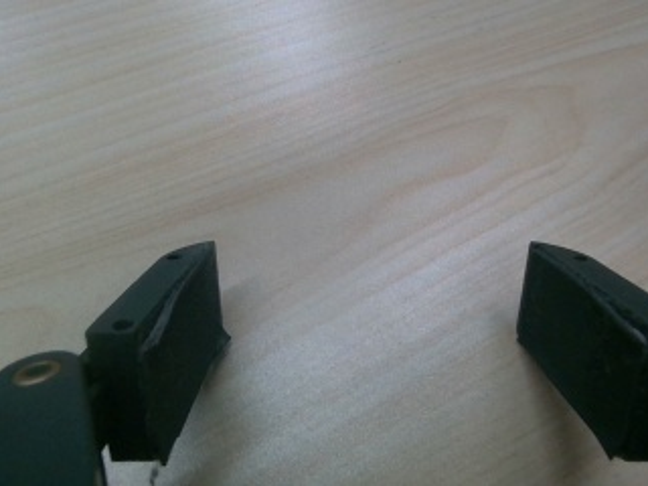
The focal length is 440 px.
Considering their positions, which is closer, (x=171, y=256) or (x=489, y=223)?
(x=171, y=256)

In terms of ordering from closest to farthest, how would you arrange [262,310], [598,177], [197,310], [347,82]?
[197,310], [262,310], [598,177], [347,82]

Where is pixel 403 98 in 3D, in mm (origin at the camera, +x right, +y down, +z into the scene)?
(27, -48, 146)

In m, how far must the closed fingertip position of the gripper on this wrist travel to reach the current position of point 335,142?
0.045

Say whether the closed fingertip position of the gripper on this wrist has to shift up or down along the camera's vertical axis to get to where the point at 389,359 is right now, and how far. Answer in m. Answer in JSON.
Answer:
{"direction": "down", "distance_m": 0.020}

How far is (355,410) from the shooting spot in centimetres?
9.7

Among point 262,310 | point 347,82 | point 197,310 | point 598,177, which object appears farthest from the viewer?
point 347,82

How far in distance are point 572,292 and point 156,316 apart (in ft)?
0.230

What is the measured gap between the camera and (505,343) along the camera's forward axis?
105 millimetres

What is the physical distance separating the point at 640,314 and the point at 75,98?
0.540 ft

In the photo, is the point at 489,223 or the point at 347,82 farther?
the point at 347,82

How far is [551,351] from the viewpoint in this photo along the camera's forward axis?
0.270 ft

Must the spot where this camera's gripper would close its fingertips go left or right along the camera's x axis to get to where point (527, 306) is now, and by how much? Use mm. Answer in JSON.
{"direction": "right", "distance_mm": 33}

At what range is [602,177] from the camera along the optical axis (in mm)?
129

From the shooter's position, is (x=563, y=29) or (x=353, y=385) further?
(x=563, y=29)

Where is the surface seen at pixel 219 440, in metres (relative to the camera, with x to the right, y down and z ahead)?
(-0.022, 0.043, 0.094)

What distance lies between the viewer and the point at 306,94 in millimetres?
147

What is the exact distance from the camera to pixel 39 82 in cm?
15.0

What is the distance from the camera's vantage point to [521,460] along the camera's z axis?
92 mm

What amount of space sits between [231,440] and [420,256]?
6.4 centimetres

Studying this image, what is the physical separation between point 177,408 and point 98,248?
63 millimetres

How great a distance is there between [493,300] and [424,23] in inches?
4.46

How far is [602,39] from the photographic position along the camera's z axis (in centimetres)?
16.2

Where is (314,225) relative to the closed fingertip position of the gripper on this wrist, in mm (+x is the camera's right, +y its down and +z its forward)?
(-13, -12, 8)

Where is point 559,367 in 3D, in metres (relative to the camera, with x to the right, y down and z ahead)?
(0.043, 0.023, 0.080)

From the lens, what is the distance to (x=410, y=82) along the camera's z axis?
150 millimetres

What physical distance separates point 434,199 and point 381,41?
0.236ft
